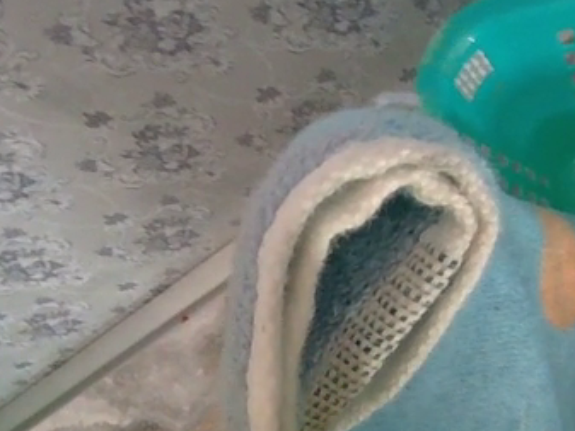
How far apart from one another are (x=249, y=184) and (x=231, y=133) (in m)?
0.056

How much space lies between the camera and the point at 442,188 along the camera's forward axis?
0.270 feet

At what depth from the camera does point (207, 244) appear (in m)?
0.446

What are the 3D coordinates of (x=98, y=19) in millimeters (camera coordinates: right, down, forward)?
(-75, -78, 263)

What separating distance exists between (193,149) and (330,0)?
0.106m

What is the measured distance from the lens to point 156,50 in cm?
28.8

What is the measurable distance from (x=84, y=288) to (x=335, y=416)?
36.4 cm

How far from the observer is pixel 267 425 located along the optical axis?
0.233 feet

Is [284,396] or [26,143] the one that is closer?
[284,396]

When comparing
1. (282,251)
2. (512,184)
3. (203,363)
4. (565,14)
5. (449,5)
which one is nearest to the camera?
(282,251)

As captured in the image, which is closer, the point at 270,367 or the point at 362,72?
the point at 270,367

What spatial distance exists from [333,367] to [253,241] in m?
0.033

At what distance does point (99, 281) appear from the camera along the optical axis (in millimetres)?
432

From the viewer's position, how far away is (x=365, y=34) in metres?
0.335

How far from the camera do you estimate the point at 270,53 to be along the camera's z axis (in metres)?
0.319

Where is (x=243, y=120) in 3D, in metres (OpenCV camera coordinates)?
(-0.023, -0.050, 0.351)

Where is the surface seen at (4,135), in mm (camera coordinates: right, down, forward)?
(-126, -36, 293)

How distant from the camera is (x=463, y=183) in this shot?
83mm

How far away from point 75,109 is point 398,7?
0.161m

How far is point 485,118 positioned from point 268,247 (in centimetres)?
22.6

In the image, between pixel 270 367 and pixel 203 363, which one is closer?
pixel 270 367

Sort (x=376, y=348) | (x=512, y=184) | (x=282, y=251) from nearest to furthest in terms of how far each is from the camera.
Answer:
(x=282, y=251) → (x=376, y=348) → (x=512, y=184)

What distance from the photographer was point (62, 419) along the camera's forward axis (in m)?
0.478
